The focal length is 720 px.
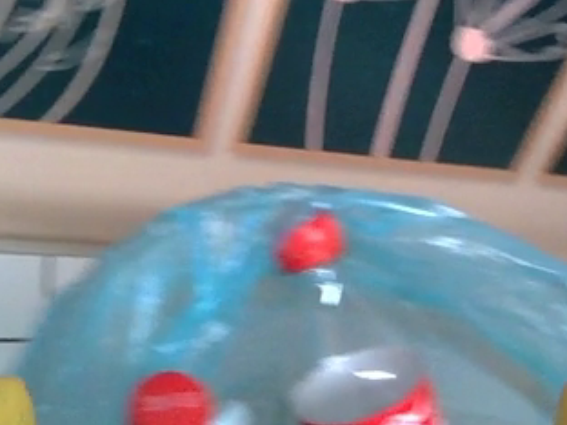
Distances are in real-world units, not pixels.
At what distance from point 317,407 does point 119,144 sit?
1.310 ft

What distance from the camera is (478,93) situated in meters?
0.701

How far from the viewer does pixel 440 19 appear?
636mm

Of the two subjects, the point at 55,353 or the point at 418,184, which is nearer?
the point at 55,353

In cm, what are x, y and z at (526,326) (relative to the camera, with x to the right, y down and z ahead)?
(11.1, 5.2, 33.4)

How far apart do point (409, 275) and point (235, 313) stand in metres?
0.082

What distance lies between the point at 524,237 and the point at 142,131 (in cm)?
47.4

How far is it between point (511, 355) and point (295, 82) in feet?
1.190

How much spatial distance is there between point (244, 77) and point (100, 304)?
15.42 inches

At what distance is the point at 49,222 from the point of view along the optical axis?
676 millimetres

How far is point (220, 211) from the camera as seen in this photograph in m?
0.306

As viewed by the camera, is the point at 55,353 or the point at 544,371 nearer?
the point at 55,353

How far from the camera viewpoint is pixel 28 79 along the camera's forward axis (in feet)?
1.905

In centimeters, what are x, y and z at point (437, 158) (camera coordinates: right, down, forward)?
(15.9, -5.6, 74.2)

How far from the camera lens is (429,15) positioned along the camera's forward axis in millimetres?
631

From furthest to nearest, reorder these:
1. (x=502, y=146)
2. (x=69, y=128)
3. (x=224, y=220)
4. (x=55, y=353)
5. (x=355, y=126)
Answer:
(x=502, y=146)
(x=355, y=126)
(x=69, y=128)
(x=224, y=220)
(x=55, y=353)

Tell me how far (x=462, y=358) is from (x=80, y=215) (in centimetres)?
43.3

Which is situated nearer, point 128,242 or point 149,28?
point 128,242

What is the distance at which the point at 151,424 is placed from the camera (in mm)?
256

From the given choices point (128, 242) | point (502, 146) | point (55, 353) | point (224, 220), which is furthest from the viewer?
point (502, 146)

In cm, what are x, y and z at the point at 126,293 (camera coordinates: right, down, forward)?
(-6.0, 3.1, 27.8)

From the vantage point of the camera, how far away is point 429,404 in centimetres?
31.3

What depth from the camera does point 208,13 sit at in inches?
22.86
